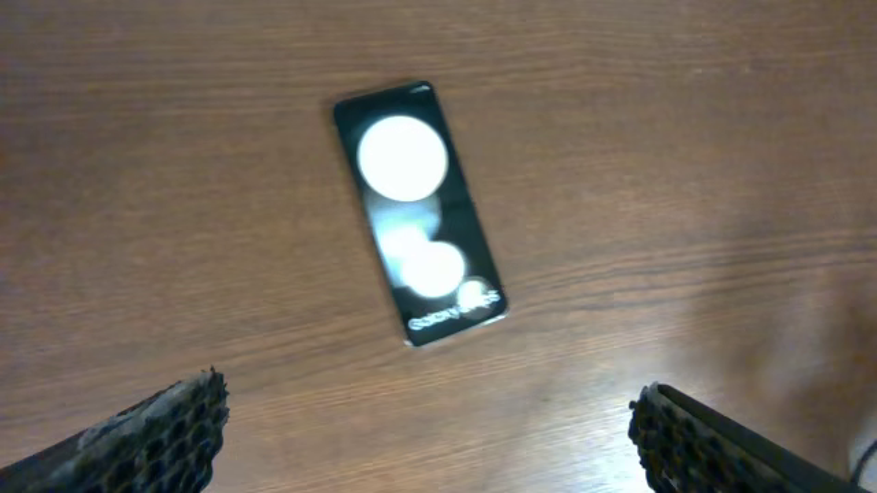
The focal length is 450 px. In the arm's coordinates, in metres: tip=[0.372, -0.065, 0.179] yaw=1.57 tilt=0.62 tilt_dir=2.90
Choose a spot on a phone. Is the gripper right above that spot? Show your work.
Phone: at (430, 244)
Going straight down, the gripper lands at: (385, 344)
Error right in the picture: about 0.027 m
Error up in the picture: about 0.063 m
Picture right, in the arm's axes = (cos(yaw), sin(yaw)) = (cos(1.57), sin(1.57)) = (0.001, 1.000)
Picture up, in the arm's axes = (-sin(yaw), cos(yaw)) = (-1.000, 0.001)
Move = error right * picture right + error up * picture up = 0.027 * (0.001, 1.000) + 0.063 * (-1.000, 0.001) = (-0.063, 0.027) m
Target = tip + move = (0.372, -0.065) + (-0.063, 0.027) = (0.309, -0.038) m
Distance to move = sqrt((-0.063)^2 + 0.027^2) = 0.069 m
Lined up (within 0.02 m)? 0.069 >= 0.02, so no
